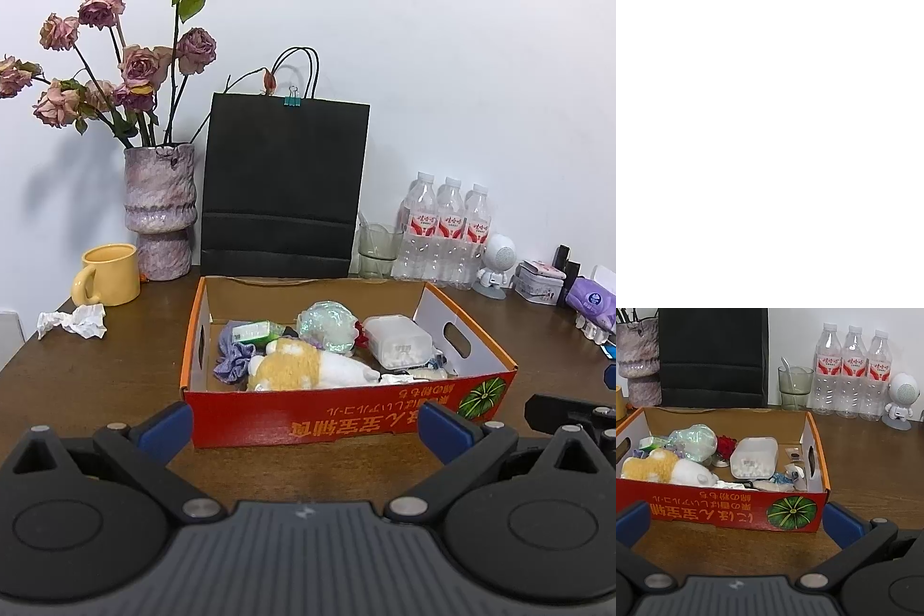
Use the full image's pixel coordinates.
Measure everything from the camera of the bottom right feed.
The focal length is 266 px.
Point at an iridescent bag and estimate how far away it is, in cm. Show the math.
Location: (696, 442)
Opposite edges: (675, 430), (713, 453)
Size in the image = √((713 − 675)² + (453 − 430)²) = 44 px
Physical size ≈ 6.7 cm
Distance from the camera = focal length × physical size ÷ size in the image = 266 × 6.7 ÷ 44 = 40.5 cm
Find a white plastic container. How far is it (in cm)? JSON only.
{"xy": [755, 456], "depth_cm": 38.1}
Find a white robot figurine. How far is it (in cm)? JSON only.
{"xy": [900, 401], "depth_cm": 55.2}
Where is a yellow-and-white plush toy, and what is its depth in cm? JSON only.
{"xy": [666, 465], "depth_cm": 36.3}
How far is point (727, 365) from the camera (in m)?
0.575
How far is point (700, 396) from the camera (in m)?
0.624
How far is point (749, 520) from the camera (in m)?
0.315
